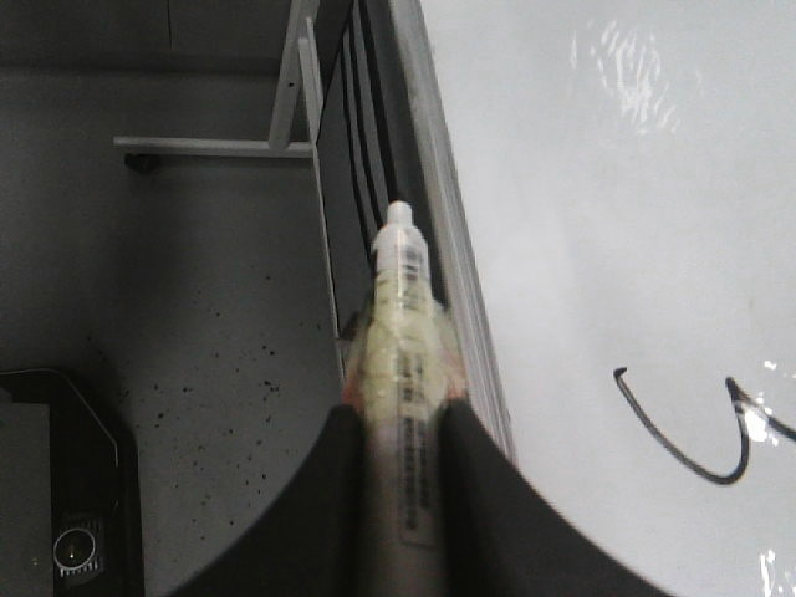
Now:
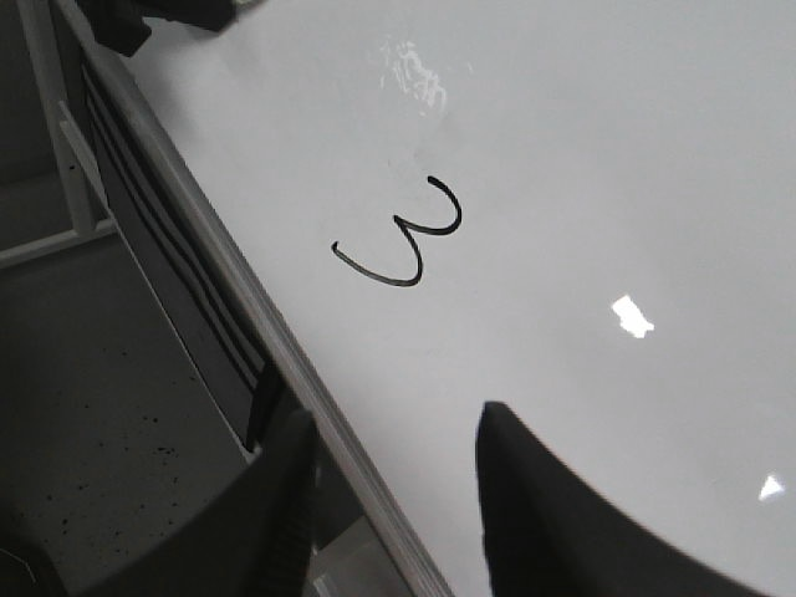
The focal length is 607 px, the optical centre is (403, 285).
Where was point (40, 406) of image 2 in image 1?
[179, 297]
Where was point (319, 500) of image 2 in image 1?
on the gripper
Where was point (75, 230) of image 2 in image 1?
[268, 143]
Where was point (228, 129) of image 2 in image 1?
[527, 162]
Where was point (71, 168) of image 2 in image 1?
[290, 85]
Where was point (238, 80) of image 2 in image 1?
[566, 107]
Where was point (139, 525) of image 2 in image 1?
[222, 448]
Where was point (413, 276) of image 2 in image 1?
[727, 472]
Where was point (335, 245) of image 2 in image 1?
[620, 372]
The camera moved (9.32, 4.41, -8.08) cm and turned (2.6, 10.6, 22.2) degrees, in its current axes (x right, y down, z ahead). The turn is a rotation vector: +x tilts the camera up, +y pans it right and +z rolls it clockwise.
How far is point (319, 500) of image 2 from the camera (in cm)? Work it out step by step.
In image 1: it moves with the camera, so can't triangulate
Estimated depth ≈ 10.6 cm
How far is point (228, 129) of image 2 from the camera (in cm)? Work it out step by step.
In image 1: (527, 162)
Lens distortion: small
Corrected for the turn = (527, 162) rotated by (-2.6, -10.6, -22.2) degrees = (366, 176)
Shift in x = 366 − 228 = 138 px
Pixels from centre = 366 − 403 = -37 px
Depth = (focal length × move right − pixels from centre × move ahead) ÷ shift = (607 × 9.32 − (-37) × (-8.08)) ÷ 138 = (5657.24 − 298.96) ÷ 138 = 5358.28 ÷ 138 = 38.8 cm
